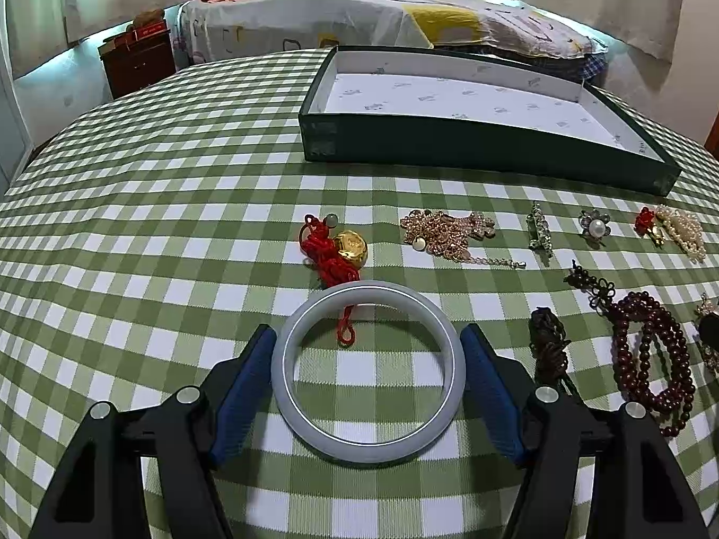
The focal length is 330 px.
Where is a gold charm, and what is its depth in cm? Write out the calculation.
Location: (352, 248)
Edges: (339, 234), (365, 261)
Apparent size = sqrt((365 - 339)**2 + (261 - 234)**2) = 37 px
Real size ~ 1.8 cm
Distance from the camera = focal length * real size / apparent size = 330 * 1.8 / 37 = 16.1 cm
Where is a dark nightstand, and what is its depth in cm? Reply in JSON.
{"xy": [134, 67], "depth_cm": 134.7}
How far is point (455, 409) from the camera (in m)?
0.100
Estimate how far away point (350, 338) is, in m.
0.127
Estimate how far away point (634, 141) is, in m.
0.251
